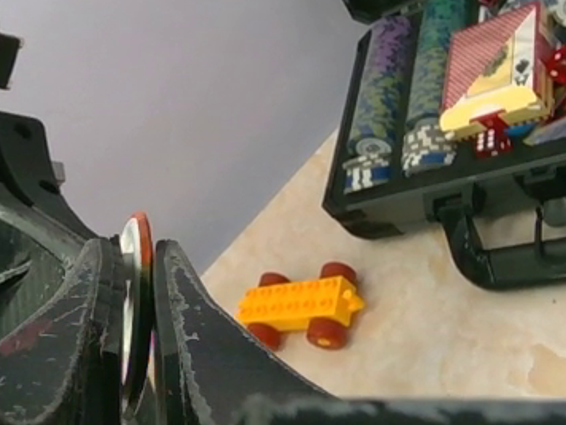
The photo places the surface at (353,42) at a depth of 28.7 inches.
Along the camera's viewing axis, the surface at (137,282) is 5.0 inches out.
Between the surface at (325,163) and the surface at (420,113), the greater distance from the camera belongs to the surface at (325,163).
Of the surface at (541,26) and the surface at (221,230), the more remote from the camera is the surface at (221,230).
Along the camera's viewing axis, the surface at (333,2) is 27.5 inches out.
Taking depth into account, the surface at (325,163) and the surface at (420,113) are 6.6 inches apart.
